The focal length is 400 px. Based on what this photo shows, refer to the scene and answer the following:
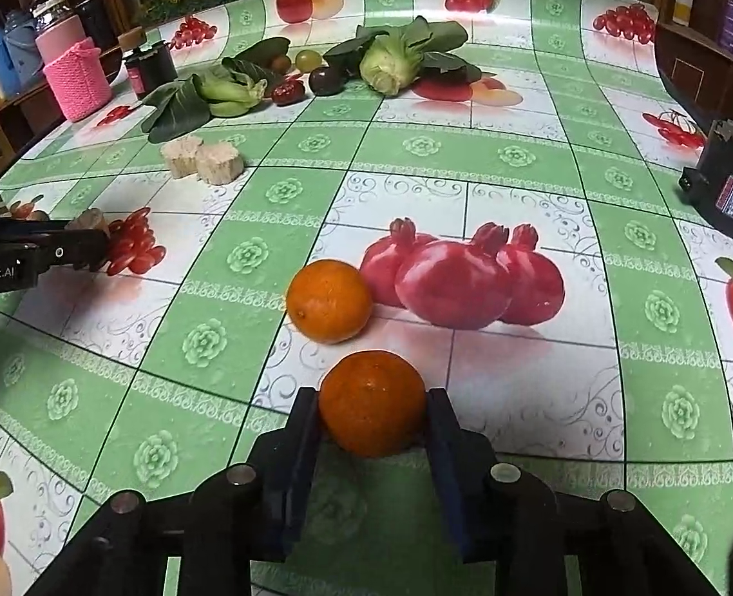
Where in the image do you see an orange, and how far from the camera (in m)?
[373,402], 0.105 m

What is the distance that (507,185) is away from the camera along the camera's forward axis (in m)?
0.199

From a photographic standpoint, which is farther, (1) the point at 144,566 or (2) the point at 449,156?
(2) the point at 449,156

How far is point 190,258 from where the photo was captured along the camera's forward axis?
0.186 m

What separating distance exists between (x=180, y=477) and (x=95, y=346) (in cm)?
8.6

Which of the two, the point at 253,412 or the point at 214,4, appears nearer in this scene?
the point at 253,412

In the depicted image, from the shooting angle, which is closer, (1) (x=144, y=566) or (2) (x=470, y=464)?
(1) (x=144, y=566)

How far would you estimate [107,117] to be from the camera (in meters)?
0.370

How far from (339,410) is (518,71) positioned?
35.3 cm

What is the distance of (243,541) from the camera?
0.205 feet

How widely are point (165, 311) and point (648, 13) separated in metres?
0.534

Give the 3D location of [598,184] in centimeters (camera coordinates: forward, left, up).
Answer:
(19.7, -13.5, 6.6)

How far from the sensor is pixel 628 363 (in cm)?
12.9

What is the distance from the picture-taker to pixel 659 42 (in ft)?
0.954

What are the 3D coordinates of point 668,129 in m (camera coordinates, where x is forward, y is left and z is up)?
(0.243, -0.259, 0.145)

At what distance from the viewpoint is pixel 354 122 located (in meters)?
0.257

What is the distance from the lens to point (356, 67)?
0.289 metres

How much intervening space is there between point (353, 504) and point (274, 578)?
1.41 inches
